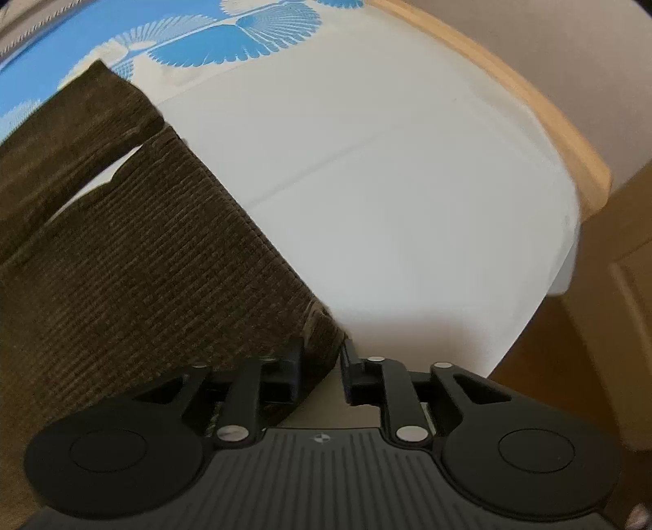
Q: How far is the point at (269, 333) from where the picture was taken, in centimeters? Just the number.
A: 17.6
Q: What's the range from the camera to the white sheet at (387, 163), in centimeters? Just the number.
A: 23.8
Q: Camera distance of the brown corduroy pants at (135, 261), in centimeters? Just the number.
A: 17.9
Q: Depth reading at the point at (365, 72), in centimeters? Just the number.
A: 28.8
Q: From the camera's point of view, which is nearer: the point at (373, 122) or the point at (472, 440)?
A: point at (472, 440)
